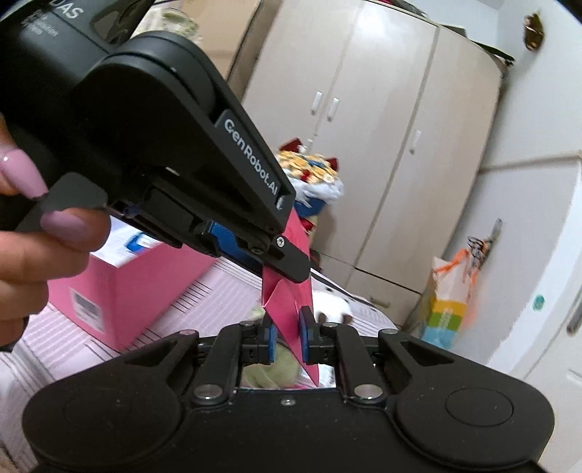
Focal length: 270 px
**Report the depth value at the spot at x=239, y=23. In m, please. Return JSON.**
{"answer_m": 1.005}

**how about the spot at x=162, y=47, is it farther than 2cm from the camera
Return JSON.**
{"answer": true}

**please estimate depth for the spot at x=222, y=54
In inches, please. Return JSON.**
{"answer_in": 42.3}

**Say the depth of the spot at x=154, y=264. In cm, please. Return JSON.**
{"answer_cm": 25.5}

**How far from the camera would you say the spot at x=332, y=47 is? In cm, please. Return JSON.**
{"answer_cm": 88.3}

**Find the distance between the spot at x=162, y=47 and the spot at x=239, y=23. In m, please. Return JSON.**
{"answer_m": 1.493}

